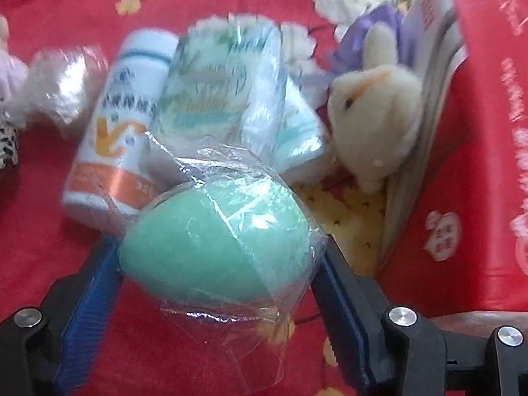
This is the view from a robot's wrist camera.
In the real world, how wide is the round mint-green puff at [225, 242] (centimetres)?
3.5 cm
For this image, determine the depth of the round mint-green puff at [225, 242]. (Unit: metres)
0.099 m, roughly.
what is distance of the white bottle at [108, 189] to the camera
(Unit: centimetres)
Close to 16.7 cm.
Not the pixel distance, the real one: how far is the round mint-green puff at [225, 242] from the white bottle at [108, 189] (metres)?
0.086 m
